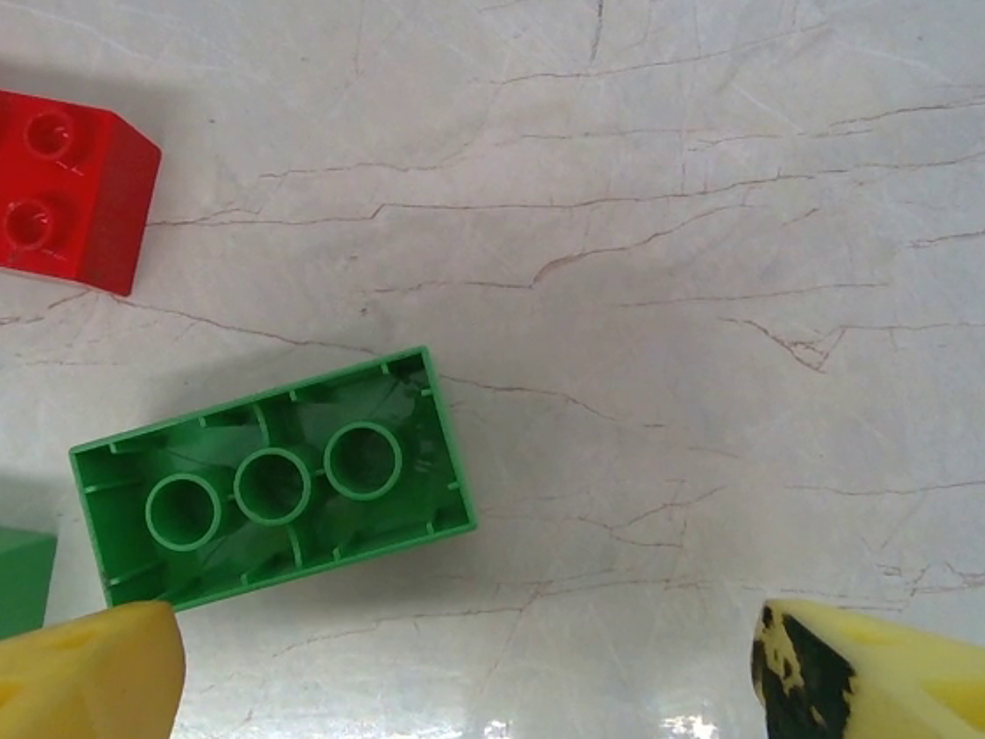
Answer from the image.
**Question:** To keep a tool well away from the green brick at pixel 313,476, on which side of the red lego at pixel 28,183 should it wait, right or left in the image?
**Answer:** left

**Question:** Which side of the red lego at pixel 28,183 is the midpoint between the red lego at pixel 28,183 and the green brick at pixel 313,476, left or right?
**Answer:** right

